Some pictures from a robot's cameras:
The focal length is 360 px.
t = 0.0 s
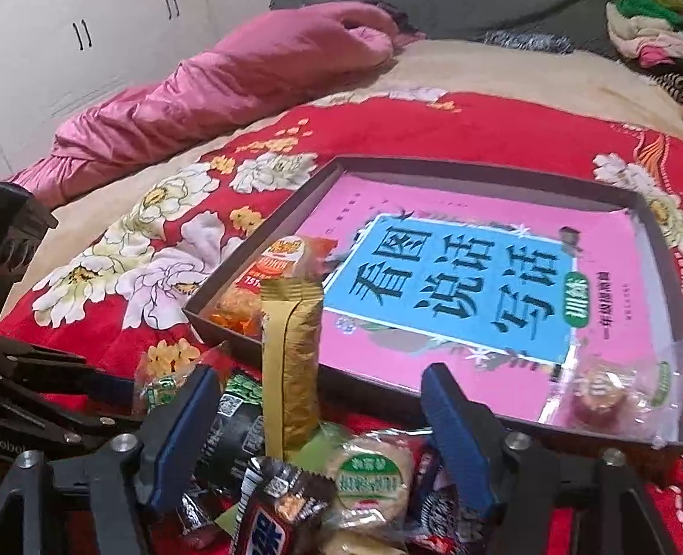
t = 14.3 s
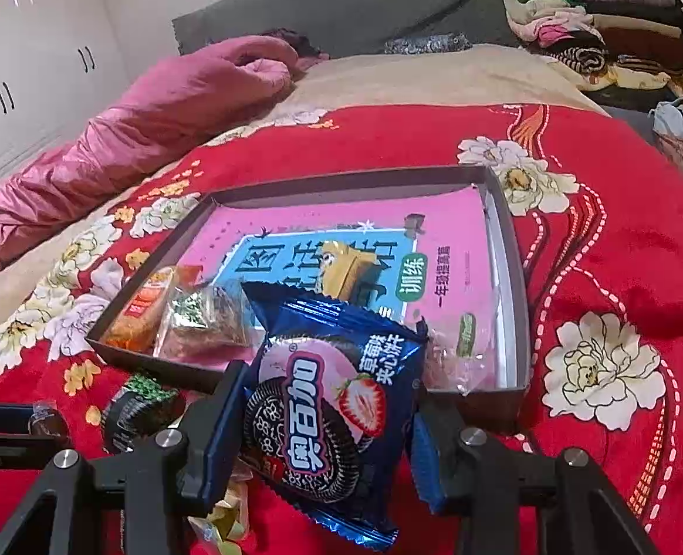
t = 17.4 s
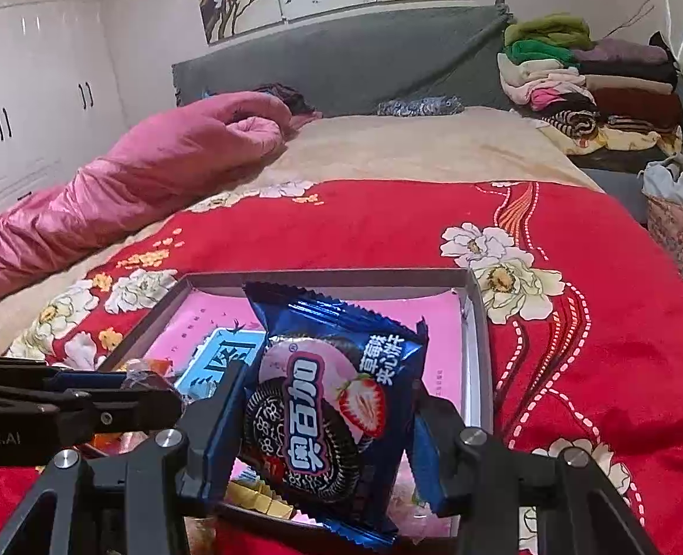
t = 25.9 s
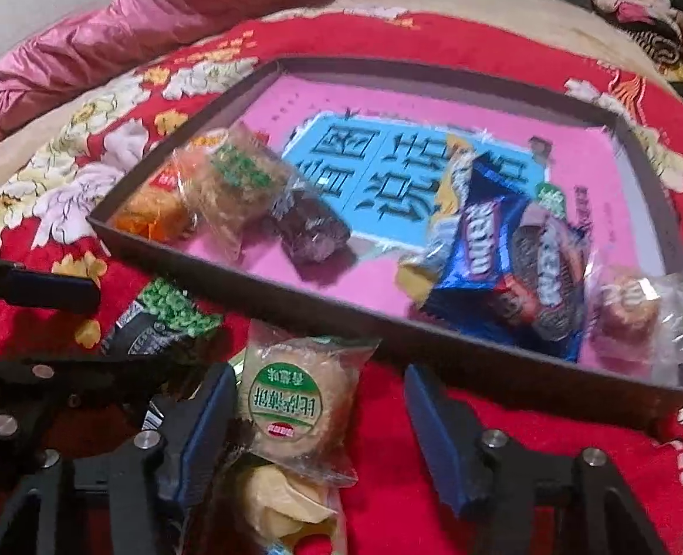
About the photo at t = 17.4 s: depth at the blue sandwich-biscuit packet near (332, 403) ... 4 in
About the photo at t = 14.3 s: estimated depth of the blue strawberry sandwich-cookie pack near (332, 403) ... 4 in
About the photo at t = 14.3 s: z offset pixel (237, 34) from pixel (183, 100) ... 43 in
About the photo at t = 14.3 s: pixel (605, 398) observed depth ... 6 in
